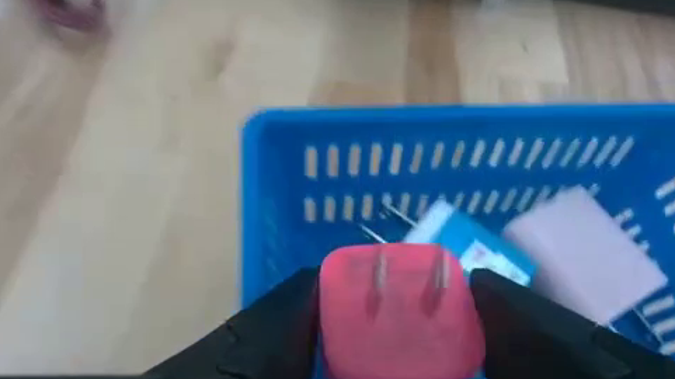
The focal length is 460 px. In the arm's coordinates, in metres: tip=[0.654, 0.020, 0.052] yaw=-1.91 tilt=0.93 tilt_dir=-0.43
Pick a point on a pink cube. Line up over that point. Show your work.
Pink cube: at (396, 319)
Where the gripper would land: (396, 283)
Offset right in the image ≈ -0.003 m
Offset up in the image ≈ -0.014 m
Image right, in the arm's axes = (cos(yaw), sin(yaw)) = (cos(-1.91), sin(-1.91)) = (-0.333, -0.943)
Image up, in the arm's axes = (-sin(yaw), cos(yaw)) = (0.943, -0.333)
Move = offset right × image right + offset up × image up = -0.003 × (-0.333, -0.943) + (-0.014) × (0.943, -0.333) = (-0.012, 0.007) m
New position = tip + move = (0.654, 0.020) + (-0.012, 0.007) = (0.642, 0.027) m
Length of the move = √((-0.012)² + 0.007²) = 0.014 m
Lined up to begin with (within 0.02 m)? 0.014 < 0.02, so yes
